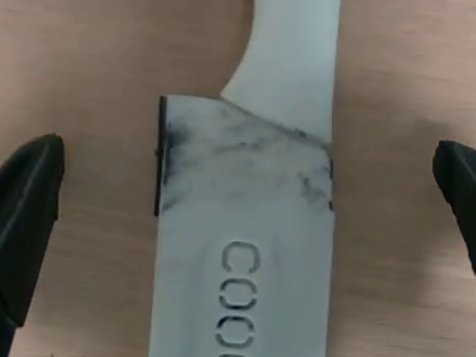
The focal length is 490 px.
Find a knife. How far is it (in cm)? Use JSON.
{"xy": [244, 197], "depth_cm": 11.7}
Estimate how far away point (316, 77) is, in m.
0.126
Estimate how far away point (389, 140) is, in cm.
14.5
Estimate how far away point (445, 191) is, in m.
0.137
